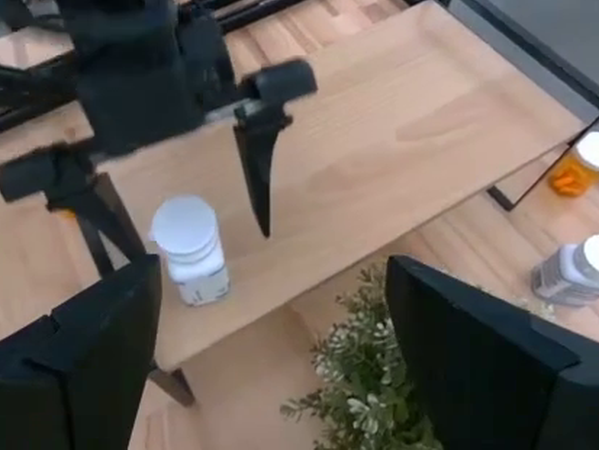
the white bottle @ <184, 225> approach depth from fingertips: 16.5 cm
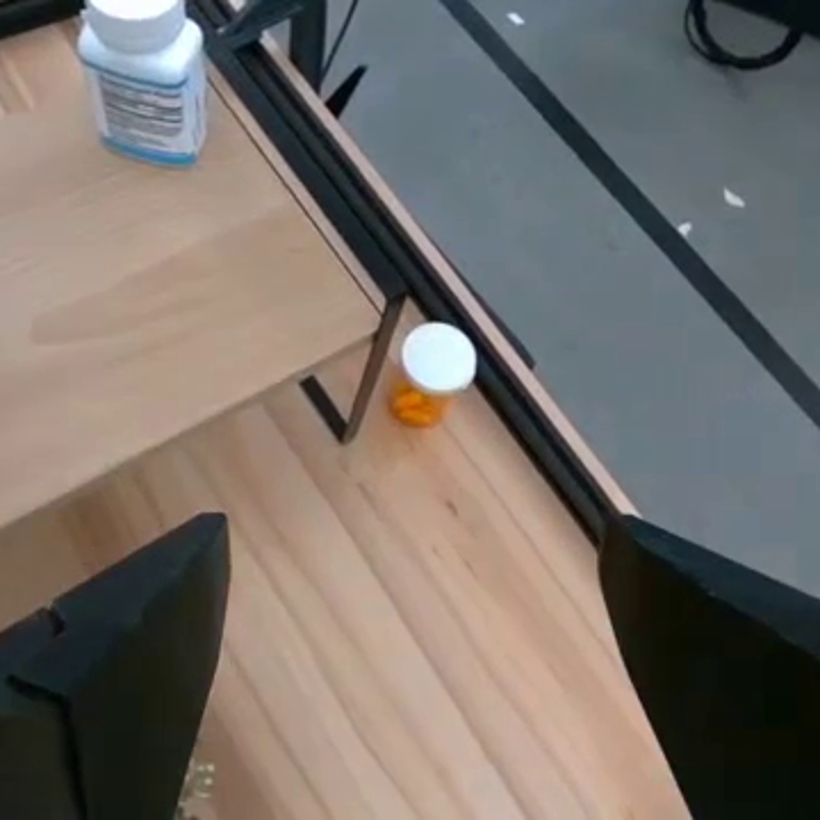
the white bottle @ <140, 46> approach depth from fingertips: 26.1 cm
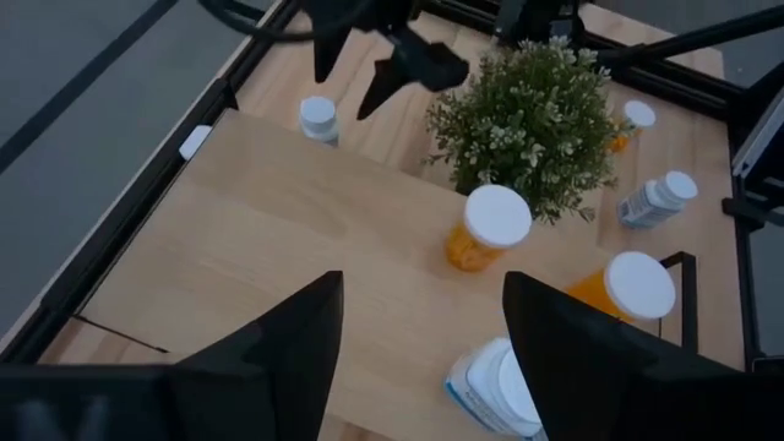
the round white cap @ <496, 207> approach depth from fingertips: 15.7 cm
